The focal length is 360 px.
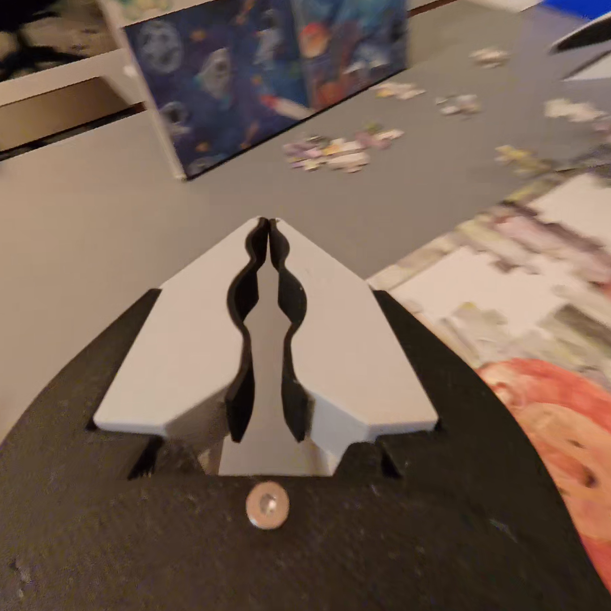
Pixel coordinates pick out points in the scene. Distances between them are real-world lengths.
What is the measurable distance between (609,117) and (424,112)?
16.3 centimetres

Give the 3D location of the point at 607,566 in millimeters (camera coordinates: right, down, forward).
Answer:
(113, 97, 162)

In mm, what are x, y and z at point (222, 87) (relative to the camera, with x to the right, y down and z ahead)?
(-66, -175, 262)

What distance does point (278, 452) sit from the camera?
178mm

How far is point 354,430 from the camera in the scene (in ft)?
0.229

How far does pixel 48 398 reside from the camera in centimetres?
6.7

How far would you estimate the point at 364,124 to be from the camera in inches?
12.90

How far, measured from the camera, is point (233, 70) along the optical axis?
0.261 m

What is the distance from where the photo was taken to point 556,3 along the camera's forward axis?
48.2cm

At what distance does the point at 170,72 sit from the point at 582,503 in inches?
13.00

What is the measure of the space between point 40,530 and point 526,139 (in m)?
0.394

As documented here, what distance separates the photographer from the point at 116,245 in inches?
9.56

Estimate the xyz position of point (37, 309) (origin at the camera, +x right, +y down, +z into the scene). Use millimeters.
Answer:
(-168, 2, 213)

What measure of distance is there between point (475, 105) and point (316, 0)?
182mm

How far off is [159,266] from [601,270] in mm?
281

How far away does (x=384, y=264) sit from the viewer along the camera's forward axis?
23.9cm

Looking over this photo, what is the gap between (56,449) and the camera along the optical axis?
0.061 metres
